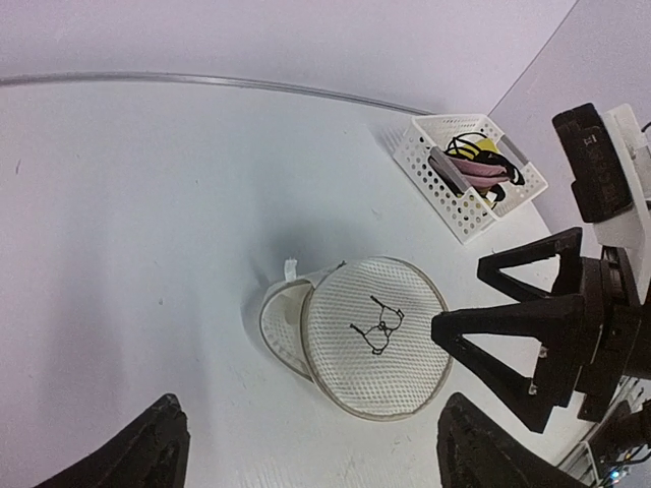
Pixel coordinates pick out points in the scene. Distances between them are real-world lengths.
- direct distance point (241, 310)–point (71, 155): 29 cm.
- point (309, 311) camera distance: 30 cm.
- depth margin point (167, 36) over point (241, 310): 14 cm.
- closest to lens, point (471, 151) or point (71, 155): Point (71, 155).
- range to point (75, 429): 21 cm.
